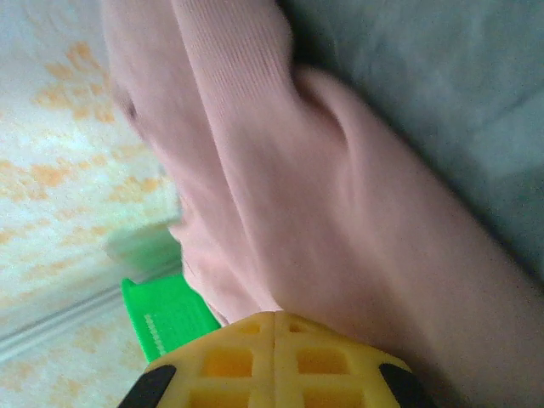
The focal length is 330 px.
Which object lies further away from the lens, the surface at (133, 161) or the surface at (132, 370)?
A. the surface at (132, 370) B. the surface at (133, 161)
A
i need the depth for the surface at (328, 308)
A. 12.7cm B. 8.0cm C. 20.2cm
B
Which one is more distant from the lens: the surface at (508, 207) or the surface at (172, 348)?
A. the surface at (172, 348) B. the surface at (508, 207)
A
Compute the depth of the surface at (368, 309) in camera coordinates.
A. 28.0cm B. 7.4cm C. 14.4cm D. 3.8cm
B
